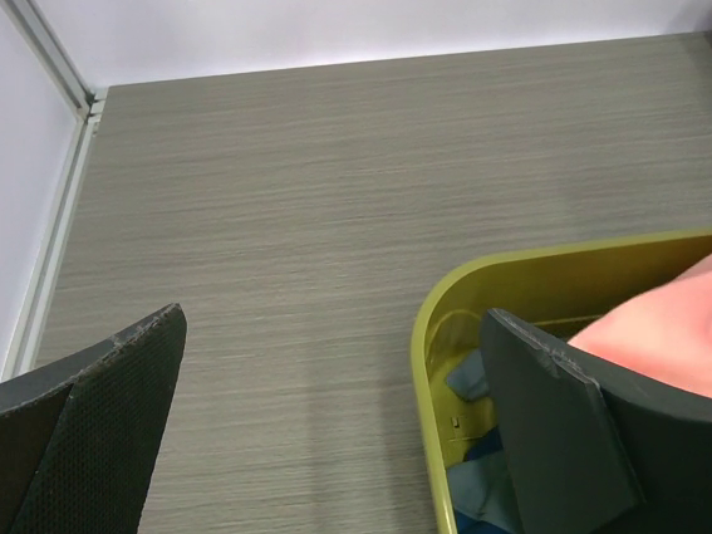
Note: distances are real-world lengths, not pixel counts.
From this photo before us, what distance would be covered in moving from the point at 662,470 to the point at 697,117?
71.0 centimetres

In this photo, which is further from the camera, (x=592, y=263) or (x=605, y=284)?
(x=605, y=284)

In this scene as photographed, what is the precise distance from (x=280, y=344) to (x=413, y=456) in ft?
0.540

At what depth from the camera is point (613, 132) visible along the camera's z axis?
0.614 m

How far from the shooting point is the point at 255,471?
0.434 m

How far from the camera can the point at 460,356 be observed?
1.458 feet

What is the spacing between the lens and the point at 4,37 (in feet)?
1.906

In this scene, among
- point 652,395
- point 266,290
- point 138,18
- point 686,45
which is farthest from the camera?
point 686,45

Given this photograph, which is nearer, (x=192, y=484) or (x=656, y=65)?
(x=192, y=484)

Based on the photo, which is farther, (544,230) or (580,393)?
(544,230)

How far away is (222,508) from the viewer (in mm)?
420

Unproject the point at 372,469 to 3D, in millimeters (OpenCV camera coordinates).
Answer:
(14, 176, 432)

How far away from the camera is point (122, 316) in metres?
0.517

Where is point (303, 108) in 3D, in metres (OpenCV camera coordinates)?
(-0.071, -0.214, 0.662)

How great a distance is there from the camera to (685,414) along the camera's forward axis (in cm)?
7.3

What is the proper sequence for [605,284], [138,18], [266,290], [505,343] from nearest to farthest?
[505,343] → [605,284] → [266,290] → [138,18]

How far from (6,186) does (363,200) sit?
42.1 cm

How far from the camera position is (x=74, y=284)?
54.0 cm

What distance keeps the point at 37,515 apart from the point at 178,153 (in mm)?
613

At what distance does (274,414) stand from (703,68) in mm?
715

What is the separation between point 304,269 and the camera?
53.5 cm

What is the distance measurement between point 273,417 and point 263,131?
37.1cm

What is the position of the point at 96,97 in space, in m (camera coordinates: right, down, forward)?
(-0.387, -0.252, 0.718)
